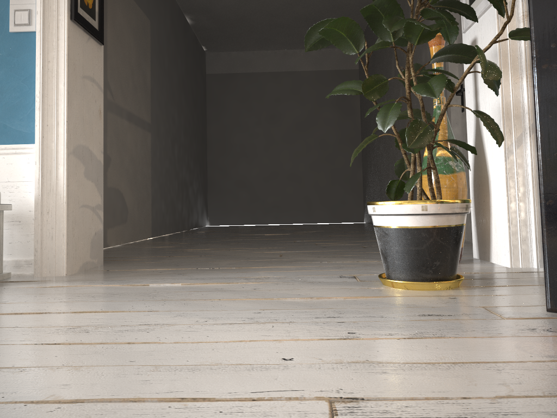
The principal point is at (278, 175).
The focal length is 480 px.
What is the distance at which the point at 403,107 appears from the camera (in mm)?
5038

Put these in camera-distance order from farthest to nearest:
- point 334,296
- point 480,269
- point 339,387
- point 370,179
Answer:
point 370,179 → point 480,269 → point 334,296 → point 339,387

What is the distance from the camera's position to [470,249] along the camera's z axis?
2.97 meters

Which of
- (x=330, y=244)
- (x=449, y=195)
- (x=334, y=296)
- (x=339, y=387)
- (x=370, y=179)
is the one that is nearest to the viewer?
(x=339, y=387)

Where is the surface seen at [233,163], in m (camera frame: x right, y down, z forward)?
(-0.78, -0.21, 8.23)

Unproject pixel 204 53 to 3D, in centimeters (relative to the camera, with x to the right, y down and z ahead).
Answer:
(-127, -210, 821)

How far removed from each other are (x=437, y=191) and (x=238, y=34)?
637cm

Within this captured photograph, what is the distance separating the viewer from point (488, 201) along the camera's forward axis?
7.50 ft

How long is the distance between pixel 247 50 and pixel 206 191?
2.52 meters

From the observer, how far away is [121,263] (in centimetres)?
262

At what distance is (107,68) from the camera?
3.86 meters

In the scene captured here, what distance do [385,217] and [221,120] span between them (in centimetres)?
687

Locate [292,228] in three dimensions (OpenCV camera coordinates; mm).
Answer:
(188, 709, 6537)

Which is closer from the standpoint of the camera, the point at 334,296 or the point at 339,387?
the point at 339,387

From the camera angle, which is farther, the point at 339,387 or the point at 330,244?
the point at 330,244

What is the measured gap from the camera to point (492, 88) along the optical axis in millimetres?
1690

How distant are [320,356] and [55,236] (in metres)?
1.64

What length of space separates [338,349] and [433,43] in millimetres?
1816

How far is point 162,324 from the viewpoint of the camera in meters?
1.20

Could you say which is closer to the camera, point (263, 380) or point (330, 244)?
point (263, 380)

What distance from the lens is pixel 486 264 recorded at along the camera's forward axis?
219cm

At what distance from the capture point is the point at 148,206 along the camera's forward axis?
15.9 feet

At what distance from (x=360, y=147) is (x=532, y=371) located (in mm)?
1102
